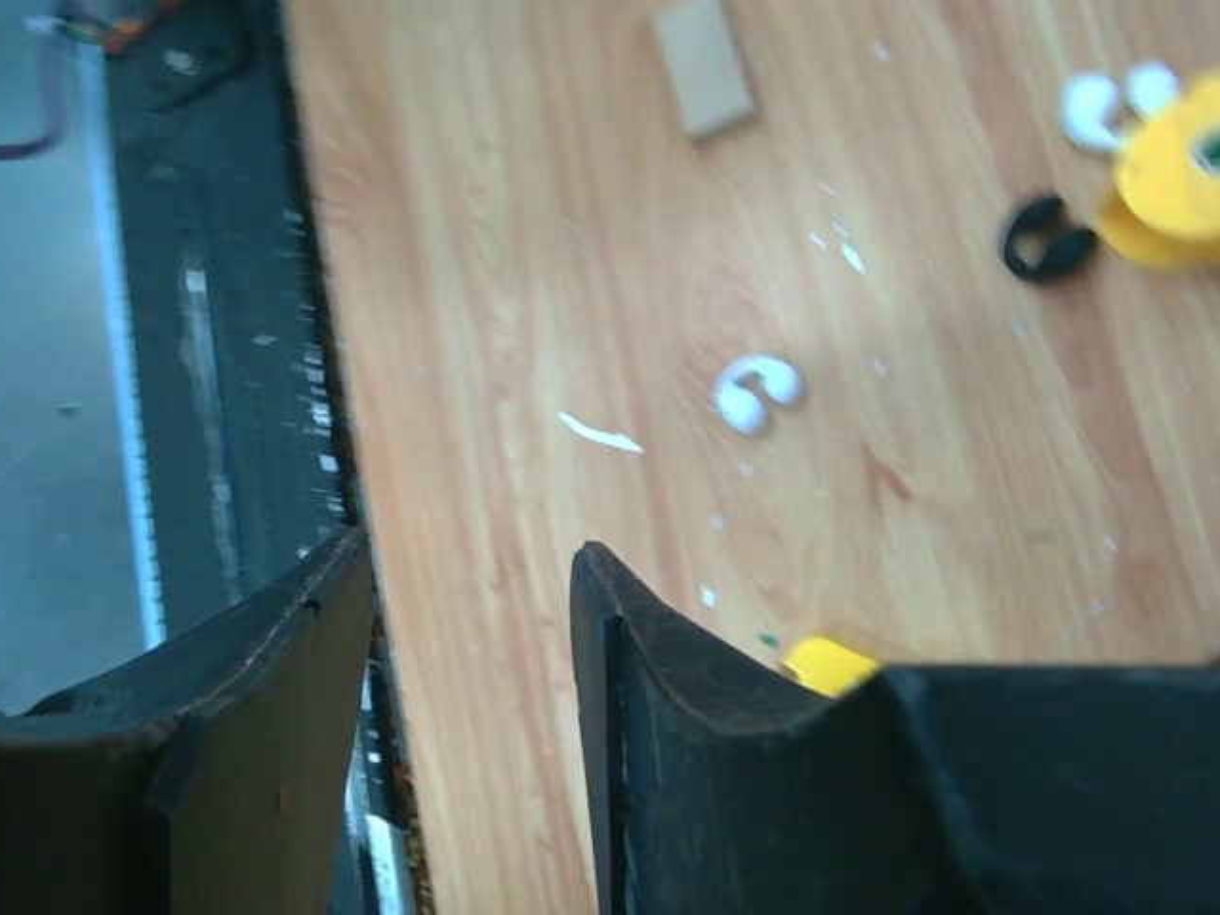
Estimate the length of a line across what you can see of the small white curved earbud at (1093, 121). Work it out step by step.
Actual size ~ 2.2 cm
Endpoints: (1093, 73), (1093, 149)
Size in pixels = 149 - 73 = 76 px
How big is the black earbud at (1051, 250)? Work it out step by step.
Actual size ~ 2.4 cm
Endpoints: (1015, 214), (1073, 272)
Size in pixels = sqrt((1073 - 1015)**2 + (272 - 214)**2) = 82 px
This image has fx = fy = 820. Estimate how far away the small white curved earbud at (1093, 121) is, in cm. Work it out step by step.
Distance = focal length * actual size / size in pixels = 820 * 2.2 / 76 = 23.7 cm
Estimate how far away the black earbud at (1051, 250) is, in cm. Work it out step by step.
Distance = focal length * actual size / size in pixels = 820 * 2.4 / 82 = 24.0 cm
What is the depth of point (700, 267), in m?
0.30
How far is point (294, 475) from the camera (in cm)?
37.8
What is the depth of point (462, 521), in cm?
33.6
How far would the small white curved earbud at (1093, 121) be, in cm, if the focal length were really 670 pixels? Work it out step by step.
Distance = focal length * actual size / size in pixels = 670 * 2.2 / 76 = 19.4 cm
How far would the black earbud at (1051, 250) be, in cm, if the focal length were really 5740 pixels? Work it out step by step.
Distance = focal length * actual size / size in pixels = 5740 * 2.4 / 82 = 168.0 cm
